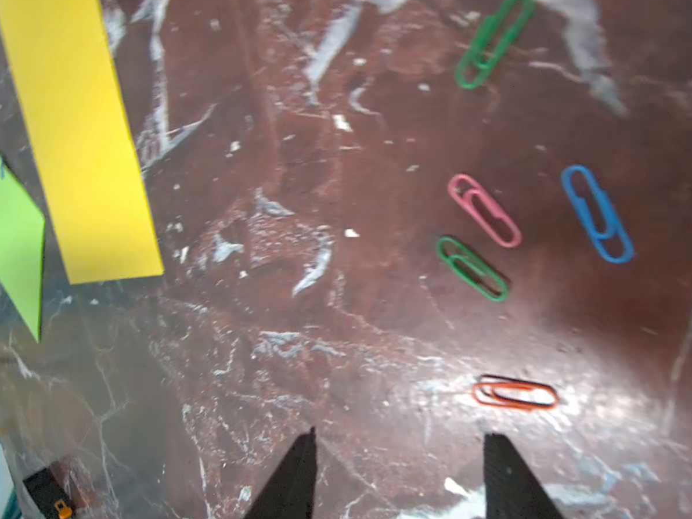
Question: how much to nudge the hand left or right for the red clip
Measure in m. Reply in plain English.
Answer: I'd say 0.039 metres to the right.

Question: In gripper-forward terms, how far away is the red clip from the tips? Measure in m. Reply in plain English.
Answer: The red clip is 0.034 metres ahead.

